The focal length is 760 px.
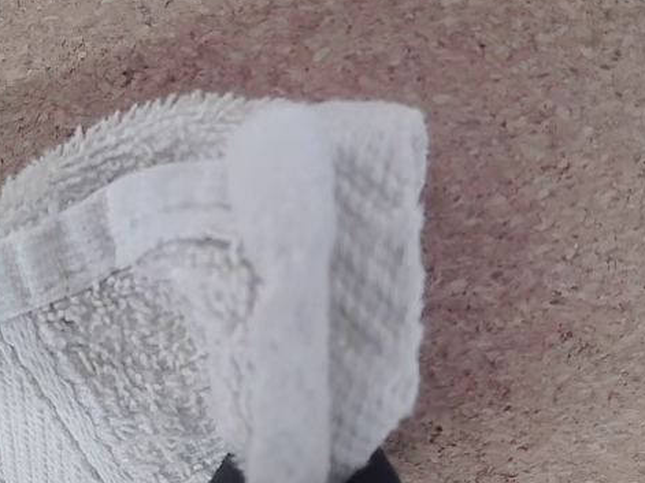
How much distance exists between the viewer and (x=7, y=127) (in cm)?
10.7

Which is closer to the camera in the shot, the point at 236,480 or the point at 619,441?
the point at 236,480

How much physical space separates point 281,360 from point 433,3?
0.165 feet

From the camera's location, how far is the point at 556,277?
9.8 centimetres

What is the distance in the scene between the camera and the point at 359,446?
0.283 feet

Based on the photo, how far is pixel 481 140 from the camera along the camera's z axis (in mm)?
97

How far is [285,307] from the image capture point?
0.087 m

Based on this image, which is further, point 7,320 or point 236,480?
point 7,320

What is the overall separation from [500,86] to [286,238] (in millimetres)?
35

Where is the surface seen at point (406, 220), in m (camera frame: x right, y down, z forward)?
(0.010, -0.002, 0.090)

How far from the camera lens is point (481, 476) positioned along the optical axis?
0.338 feet

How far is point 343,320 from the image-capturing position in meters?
0.090

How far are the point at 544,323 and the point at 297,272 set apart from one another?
36mm

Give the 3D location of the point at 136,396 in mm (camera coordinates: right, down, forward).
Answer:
(-26, 21, 101)

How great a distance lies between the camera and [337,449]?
0.273 ft

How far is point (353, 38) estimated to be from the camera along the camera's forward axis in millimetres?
97

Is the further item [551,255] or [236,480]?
[551,255]

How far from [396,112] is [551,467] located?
0.180ft

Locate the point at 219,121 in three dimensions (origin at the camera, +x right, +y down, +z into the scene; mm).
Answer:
(-14, -16, 98)

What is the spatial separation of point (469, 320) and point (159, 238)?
0.140 ft
